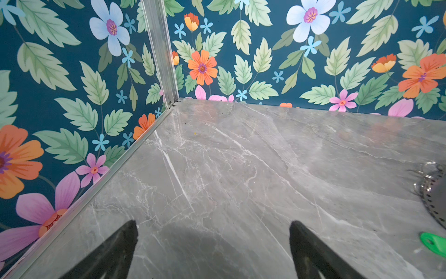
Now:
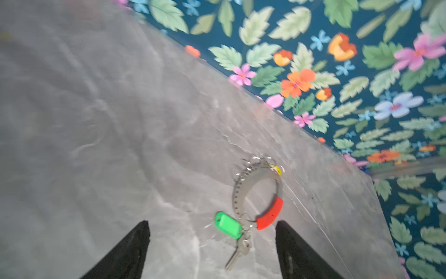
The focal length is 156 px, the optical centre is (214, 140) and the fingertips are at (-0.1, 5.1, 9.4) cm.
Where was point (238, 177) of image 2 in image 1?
[418, 189]
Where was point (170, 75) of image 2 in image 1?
[281, 123]
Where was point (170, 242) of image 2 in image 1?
[375, 266]
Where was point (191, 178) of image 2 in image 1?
[353, 195]
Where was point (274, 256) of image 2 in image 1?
out of view
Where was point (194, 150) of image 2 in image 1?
[336, 169]
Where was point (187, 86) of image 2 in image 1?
[298, 125]
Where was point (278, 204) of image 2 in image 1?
out of view
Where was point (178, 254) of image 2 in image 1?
out of view
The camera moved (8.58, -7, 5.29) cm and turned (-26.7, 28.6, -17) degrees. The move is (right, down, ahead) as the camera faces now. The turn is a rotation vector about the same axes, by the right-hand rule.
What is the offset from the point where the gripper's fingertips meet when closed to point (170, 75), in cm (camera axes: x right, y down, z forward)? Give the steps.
Match in image 1: (281, 123)
Lens distortion: small
Corrected for the turn = (281, 123) rotated by (26.7, -28.6, 17) degrees = (216, 56)
Shift in x = 216 - 170 = 46 px
Pixels from centre = 216 - 214 = 2 px
Depth = (focal length * move right - pixels from centre * move ahead) / shift = (156 * 8.58 - 2 * 5.29) / 46 = (1338.48 - 10.58) / 46 = 1327.9 / 46 = 28.9 cm
Right of the camera: about -8.1 cm
Down from the camera: about -11.4 cm
From the fingertips = (right, down, depth) - fingertips = (-8.1, -11.4, 28.9) - (-0.1, 5.1, 9.4) = (-8.0, -16.5, 19.5) cm
Is that point where the fingertips would close? no
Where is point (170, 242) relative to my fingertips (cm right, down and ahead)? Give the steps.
Match in image 1: (375, 266)
Lens distortion: small
Corrected for the turn = (375, 266) rotated by (26.7, -28.6, 17) degrees = (231, 175)
Shift in y = 175 - 242 = -67 px
Pixels from centre = 175 - 140 = 35 px
Depth = (focal length * move down - pixels from centre * move ahead) / shift = (156 * (-7) - 35 * 5.29) / (-67) = (-1092 - 185.15) / (-67) = -1277.15 / (-67) = 19.1 cm
Right of the camera: about -5.3 cm
Down from the camera: about 11.6 cm
From the fingertips = (right, down, depth) - fingertips = (-5.3, 11.6, 19.1) - (-0.1, 5.1, 9.4) = (-5.2, 6.5, 9.7) cm
Is that point where the fingertips would close? no
